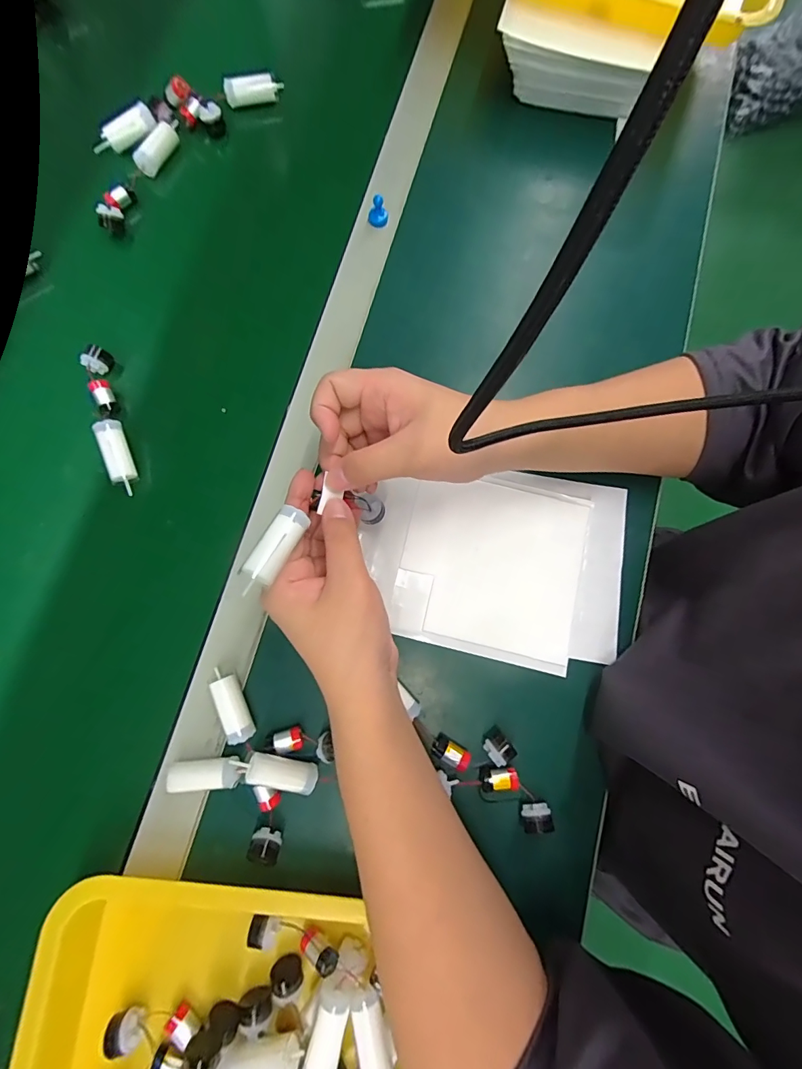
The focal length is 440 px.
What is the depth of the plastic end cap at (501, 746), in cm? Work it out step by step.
Endpoints: (485, 732), (510, 765)
Physical size ≈ 3.2 cm
Apparent size = sqrt((510 - 485)^2 + (765 - 732)^2) = 41 px
Depth = focal length * physical size / apparent size = 440 * 3.2 / 41 = 34.3 cm
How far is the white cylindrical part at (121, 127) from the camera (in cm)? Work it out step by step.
Endpoints: (94, 152), (152, 113)
Physical size ≈ 6.9 cm
Apparent size = sqrt((152 - 94)^2 + (152 - 113)^2) = 70 px
Depth = focal length * physical size / apparent size = 440 * 6.9 / 70 = 43.4 cm
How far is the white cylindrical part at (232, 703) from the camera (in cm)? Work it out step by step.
Endpoints: (217, 669), (243, 744)
Physical size ≈ 6.0 cm
Apparent size = sqrt((243 - 217)^2 + (744 - 669)^2) = 79 px
Depth = focal length * physical size / apparent size = 440 * 6.0 / 79 = 33.4 cm
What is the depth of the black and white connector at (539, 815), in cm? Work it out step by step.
Endpoints: (519, 817), (552, 817)
Physical size ≈ 2.4 cm
Apparent size = 552 - 519 = 33 px
Depth = focal length * physical size / apparent size = 440 * 2.4 / 33 = 32.0 cm
